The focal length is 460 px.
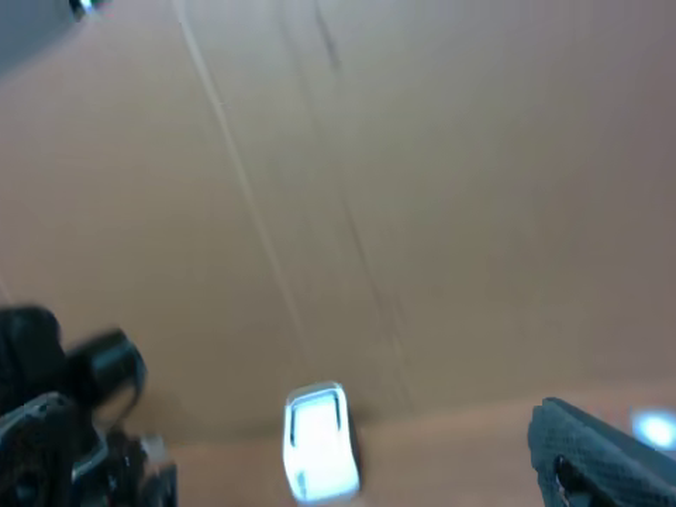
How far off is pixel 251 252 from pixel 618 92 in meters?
0.526

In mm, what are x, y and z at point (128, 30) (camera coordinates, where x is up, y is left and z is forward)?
(347, 324, 685)

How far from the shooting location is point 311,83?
0.628 meters

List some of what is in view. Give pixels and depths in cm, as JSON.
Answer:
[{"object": "tan backdrop", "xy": [500, 211], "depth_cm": 60.4}]

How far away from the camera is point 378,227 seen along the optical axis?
25.69 inches

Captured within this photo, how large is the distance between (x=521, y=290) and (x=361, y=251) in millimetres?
222

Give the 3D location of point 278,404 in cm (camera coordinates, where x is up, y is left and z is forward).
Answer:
(-25.5, 10.2, 76.6)

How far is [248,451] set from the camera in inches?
29.57

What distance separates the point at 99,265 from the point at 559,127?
2.512 ft

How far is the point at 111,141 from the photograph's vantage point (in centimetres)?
74.1

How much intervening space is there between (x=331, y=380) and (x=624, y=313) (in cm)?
41.5

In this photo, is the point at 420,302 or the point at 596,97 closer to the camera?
the point at 596,97

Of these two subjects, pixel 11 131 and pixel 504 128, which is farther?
pixel 11 131

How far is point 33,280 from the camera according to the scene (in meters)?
0.866

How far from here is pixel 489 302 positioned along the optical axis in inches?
24.95

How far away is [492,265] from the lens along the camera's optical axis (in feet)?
2.041

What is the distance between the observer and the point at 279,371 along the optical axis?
0.751m

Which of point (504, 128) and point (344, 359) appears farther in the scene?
point (344, 359)
